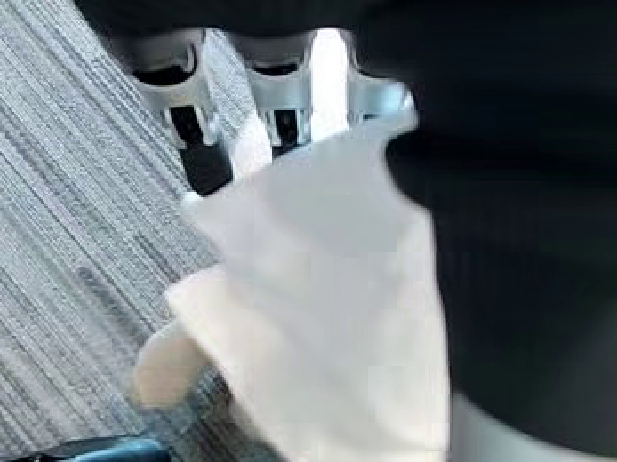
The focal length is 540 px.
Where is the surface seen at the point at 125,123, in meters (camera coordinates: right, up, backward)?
(-0.209, 0.123, -0.627)

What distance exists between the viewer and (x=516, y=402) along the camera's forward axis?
0.239 ft

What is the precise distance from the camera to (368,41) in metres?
0.069

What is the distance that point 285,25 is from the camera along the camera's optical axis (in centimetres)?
8.1

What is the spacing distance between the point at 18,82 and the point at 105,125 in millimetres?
102

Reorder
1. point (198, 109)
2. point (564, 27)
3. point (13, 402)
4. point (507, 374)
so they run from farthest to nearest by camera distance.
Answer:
point (13, 402)
point (198, 109)
point (507, 374)
point (564, 27)

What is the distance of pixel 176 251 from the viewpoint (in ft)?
1.983

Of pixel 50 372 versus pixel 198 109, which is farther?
pixel 50 372

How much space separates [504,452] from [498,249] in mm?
32

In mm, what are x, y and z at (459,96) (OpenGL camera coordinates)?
(17, 15, -61)

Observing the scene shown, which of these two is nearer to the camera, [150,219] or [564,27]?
[564,27]

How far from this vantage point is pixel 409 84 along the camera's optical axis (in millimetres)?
66

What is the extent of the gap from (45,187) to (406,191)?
0.600 m

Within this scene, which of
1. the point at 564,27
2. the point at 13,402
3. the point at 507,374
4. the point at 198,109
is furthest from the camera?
the point at 13,402

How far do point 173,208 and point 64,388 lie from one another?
216mm

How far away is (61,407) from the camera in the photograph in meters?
0.545

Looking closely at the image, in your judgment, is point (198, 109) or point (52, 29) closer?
point (198, 109)

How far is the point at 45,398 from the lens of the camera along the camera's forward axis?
54.4cm

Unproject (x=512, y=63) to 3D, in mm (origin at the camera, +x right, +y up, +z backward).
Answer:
(21, 17, -56)

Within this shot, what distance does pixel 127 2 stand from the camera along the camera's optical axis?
0.275 ft

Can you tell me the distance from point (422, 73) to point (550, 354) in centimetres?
3.9

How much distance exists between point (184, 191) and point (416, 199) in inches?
22.59

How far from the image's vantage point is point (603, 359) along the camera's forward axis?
2.54 inches
